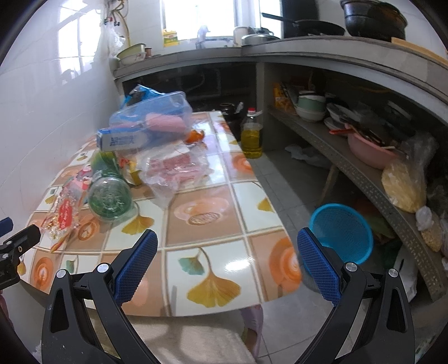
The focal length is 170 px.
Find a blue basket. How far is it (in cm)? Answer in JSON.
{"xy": [336, 225], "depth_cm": 57.5}
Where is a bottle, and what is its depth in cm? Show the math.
Pixel: (251, 126)
Edges: (241, 133), (262, 133)
Apparent size = 262 - 241 = 21 px
True size ≈ 14.5 cm
Depth = focal length * true size / apparent size = 170 * 14.5 / 21 = 117.4 cm
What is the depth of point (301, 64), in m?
0.54
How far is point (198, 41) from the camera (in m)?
1.15
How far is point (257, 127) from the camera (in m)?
1.11
